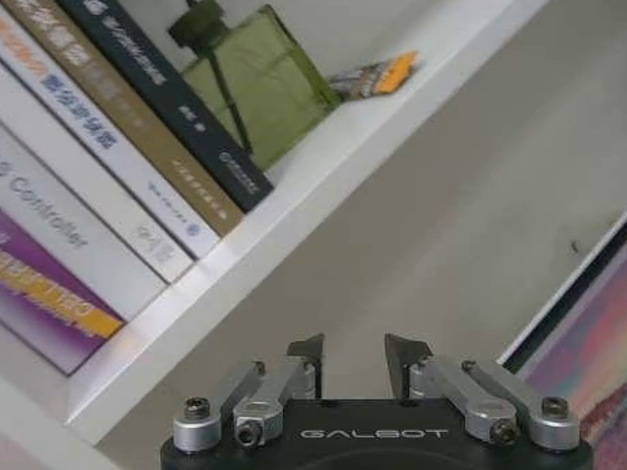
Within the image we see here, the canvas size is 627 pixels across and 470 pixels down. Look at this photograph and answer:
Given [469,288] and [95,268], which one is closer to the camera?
[95,268]

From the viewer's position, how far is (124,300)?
0.31 m

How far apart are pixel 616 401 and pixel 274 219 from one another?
23.6 centimetres

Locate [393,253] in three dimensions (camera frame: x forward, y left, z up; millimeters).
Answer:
(585, -88, -20)

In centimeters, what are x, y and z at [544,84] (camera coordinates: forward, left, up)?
(64.0, -28.3, 18.4)

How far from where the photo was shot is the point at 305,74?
38.8 cm

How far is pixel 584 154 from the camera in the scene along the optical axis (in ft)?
2.23

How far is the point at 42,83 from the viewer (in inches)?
10.85

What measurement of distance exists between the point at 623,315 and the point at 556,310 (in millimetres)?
52

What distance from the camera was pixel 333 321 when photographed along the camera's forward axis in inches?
22.25

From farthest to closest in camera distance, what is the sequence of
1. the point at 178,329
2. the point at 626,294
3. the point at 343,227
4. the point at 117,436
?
the point at 343,227 > the point at 626,294 > the point at 117,436 > the point at 178,329

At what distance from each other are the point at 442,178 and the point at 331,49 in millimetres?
189

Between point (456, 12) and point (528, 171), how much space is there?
0.32 m

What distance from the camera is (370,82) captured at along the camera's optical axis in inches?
13.98

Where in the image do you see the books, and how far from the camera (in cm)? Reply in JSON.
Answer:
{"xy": [44, 154], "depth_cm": 28.1}

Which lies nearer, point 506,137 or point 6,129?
point 6,129

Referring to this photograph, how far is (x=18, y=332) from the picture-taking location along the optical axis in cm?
28.9

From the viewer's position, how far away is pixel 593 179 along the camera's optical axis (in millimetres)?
690
